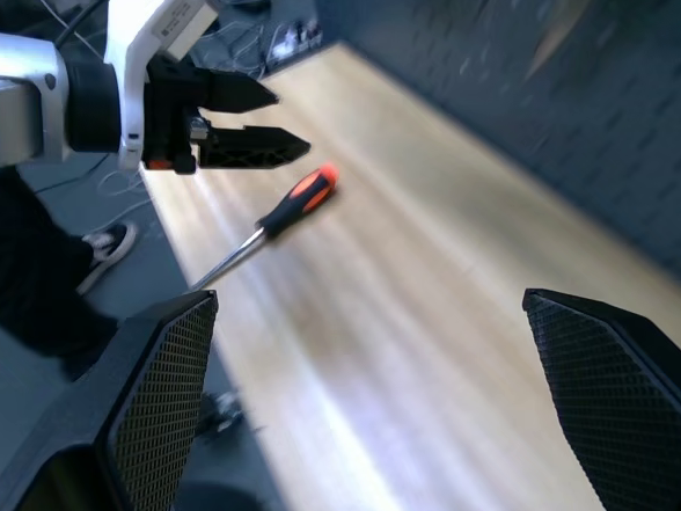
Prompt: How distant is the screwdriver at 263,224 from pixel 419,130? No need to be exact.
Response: Approx. 185 mm.

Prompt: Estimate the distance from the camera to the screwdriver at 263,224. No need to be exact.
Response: Approx. 402 mm.

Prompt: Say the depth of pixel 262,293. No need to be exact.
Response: Approx. 371 mm.

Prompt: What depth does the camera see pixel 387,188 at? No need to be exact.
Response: Approx. 418 mm.

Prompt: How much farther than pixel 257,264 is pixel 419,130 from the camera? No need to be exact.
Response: Approx. 69 mm.

